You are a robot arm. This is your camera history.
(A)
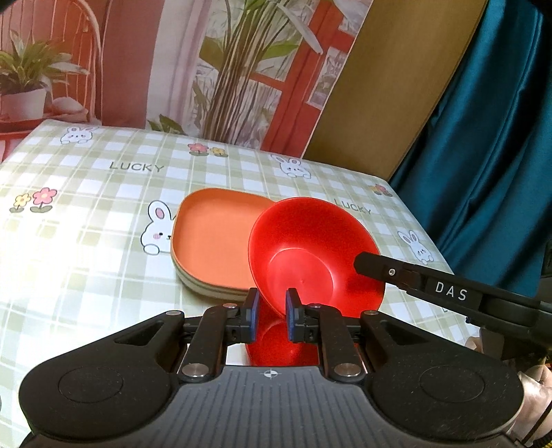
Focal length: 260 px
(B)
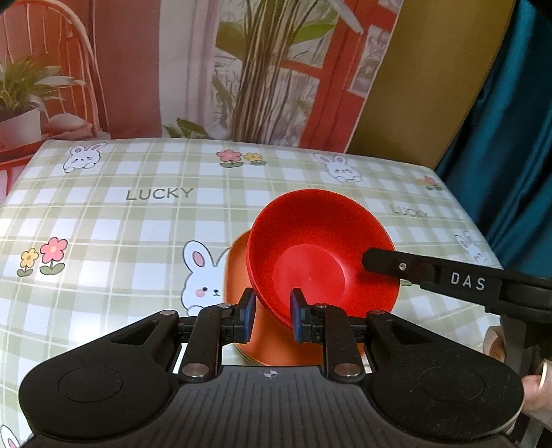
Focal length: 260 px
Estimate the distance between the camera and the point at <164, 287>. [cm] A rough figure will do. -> 23
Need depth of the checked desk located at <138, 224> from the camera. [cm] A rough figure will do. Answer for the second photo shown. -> 27
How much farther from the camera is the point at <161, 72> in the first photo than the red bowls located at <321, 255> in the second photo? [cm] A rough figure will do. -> 17
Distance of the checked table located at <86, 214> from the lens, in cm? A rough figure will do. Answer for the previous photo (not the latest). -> 26
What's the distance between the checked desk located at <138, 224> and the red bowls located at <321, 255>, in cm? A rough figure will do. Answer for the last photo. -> 20
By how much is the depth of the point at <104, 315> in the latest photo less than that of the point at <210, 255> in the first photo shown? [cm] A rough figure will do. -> 8
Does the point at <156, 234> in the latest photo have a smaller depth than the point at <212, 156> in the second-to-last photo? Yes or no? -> Yes.
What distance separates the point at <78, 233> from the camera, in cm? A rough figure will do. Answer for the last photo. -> 24
